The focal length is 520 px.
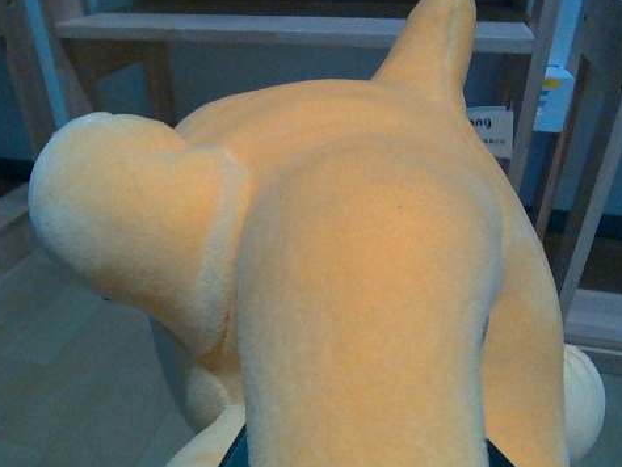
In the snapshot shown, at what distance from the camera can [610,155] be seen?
2.221 feet

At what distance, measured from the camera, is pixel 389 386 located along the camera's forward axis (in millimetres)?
61

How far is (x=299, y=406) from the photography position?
0.063 meters

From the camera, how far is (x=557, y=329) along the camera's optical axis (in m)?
0.135

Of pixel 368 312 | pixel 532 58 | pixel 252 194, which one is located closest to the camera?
pixel 368 312

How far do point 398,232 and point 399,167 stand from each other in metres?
0.016

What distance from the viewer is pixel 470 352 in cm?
6.9

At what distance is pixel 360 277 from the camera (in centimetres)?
6.7

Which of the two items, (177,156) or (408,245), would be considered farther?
(177,156)

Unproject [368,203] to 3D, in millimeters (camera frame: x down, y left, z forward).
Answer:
(-4, -8, 73)

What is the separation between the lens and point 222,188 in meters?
0.106

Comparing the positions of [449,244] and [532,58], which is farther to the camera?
[532,58]

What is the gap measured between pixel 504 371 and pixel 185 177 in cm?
8.5

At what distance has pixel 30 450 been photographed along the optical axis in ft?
2.360

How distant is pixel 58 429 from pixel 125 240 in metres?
0.773

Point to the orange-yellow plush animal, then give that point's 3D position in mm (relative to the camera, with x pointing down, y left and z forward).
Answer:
[366, 304], at (9, -7, 65)

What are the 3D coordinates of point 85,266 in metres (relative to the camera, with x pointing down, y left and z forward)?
(0.007, 0.047, 0.107)
